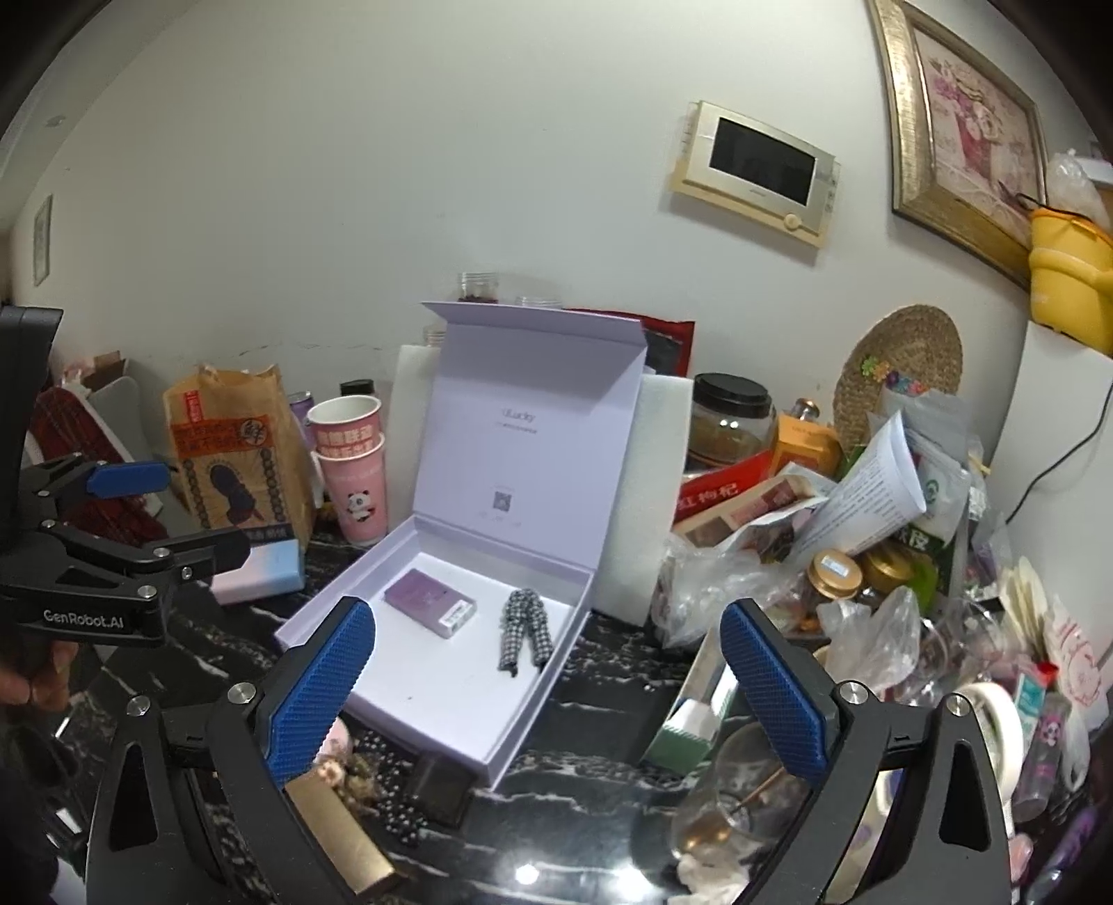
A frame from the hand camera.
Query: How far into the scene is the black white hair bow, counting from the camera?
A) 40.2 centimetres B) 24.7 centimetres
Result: A
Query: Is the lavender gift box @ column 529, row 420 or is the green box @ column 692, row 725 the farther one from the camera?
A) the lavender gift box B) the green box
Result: A
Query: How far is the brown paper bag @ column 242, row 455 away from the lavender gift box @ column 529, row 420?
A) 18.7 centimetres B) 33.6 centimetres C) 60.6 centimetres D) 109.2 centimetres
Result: B
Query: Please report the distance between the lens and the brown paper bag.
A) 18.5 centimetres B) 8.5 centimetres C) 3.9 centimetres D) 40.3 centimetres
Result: D
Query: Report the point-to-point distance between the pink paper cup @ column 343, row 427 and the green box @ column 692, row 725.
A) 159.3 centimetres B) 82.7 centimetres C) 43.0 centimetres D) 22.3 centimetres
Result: C
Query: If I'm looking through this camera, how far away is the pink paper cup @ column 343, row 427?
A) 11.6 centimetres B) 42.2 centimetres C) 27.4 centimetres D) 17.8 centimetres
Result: B
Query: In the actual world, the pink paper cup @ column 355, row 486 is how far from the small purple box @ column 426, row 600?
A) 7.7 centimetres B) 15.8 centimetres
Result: B
